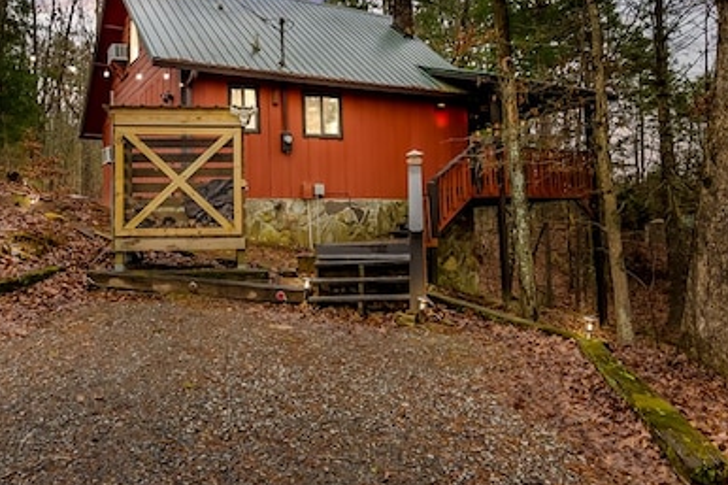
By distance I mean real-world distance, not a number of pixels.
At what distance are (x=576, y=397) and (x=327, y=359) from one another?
221 cm

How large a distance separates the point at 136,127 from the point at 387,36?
34.6 ft

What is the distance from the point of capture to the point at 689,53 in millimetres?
14147

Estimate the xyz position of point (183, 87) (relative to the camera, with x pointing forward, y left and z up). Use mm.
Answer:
(10634, 3727, 3187)

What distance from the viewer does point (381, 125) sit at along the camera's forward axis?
43.4ft

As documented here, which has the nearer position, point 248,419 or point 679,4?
point 248,419

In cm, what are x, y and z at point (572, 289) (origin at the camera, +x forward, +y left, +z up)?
(1953, -680, -147)

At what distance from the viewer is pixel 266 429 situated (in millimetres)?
3867

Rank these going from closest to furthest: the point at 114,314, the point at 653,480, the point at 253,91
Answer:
the point at 653,480 → the point at 114,314 → the point at 253,91

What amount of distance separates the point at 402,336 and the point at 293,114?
6924 millimetres

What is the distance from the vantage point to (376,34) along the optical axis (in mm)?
15744

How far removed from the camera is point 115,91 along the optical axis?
14.7 metres

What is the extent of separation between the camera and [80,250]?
28.4 feet

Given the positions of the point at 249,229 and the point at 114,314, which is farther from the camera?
the point at 249,229

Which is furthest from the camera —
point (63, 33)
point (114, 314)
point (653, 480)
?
point (63, 33)

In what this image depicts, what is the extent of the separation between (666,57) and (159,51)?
10.9 metres

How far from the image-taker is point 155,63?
9868mm

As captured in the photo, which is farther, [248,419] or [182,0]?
[182,0]

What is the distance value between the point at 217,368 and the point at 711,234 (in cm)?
508

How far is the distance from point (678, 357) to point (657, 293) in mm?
12595

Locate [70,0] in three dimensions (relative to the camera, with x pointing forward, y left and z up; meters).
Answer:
(21.16, 12.51, 10.28)

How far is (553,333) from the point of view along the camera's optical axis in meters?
7.18

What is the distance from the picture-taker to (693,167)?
13093 millimetres
